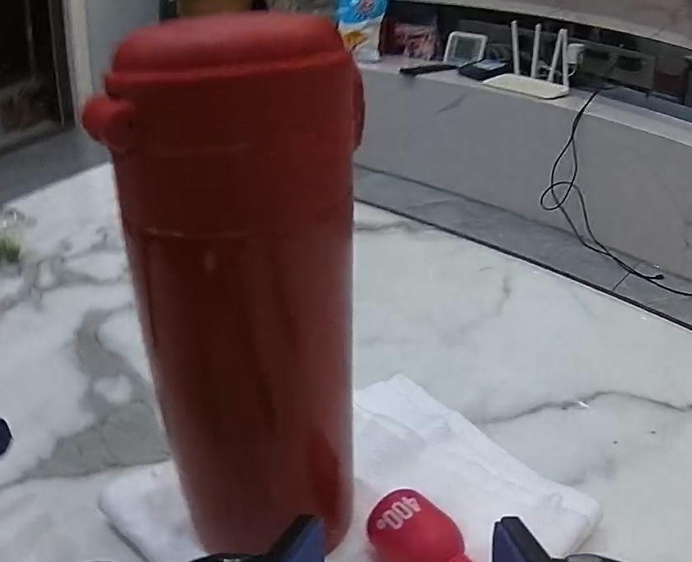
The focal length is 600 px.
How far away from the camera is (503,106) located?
1441mm

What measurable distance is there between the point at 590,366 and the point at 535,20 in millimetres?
1494

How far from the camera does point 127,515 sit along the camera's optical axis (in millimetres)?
222

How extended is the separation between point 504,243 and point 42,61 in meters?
2.36

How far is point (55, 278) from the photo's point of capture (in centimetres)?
42.7

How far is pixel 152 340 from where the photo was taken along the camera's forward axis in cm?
16.7

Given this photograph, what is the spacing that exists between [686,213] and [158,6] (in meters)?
2.30

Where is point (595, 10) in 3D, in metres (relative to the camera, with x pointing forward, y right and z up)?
(1.424, 0.628, 0.744)

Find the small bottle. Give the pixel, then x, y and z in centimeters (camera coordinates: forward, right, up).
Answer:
[418,541], at (19.2, 2.3, -8.7)

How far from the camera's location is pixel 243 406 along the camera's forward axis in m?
0.17

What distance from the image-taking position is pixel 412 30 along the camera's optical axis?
1.84 metres

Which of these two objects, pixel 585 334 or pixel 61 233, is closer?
pixel 585 334

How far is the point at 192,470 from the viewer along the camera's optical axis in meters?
0.19

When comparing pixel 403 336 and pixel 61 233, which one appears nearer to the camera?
pixel 403 336

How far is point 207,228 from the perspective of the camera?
0.462ft

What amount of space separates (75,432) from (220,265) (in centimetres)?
19.1

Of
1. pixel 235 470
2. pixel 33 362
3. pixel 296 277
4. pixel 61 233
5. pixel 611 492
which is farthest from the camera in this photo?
pixel 61 233

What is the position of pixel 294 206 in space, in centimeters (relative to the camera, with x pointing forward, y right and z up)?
(14.5, -1.2, 1.8)
